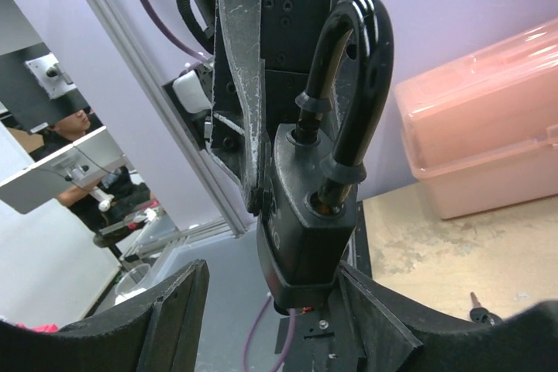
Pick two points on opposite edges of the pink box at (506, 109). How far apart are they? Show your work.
Actual size ~ 26.0 cm
Edges: (492, 46), (528, 200)
Apparent size = sqrt((528 - 492)**2 + (200 - 46)**2) = 158 px
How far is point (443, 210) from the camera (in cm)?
56.5
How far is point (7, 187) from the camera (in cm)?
111.1
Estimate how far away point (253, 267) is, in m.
0.74
